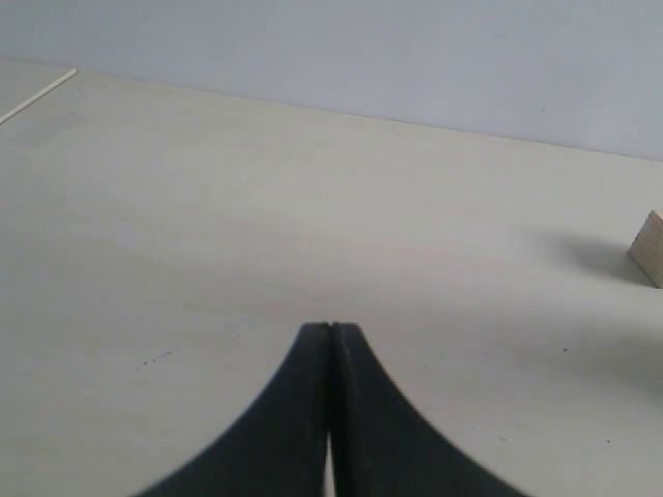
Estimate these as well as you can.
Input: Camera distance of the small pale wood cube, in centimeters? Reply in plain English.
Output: I'd say 46.2 cm.
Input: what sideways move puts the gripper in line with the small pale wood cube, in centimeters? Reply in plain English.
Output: 28.2 cm right, approximately.
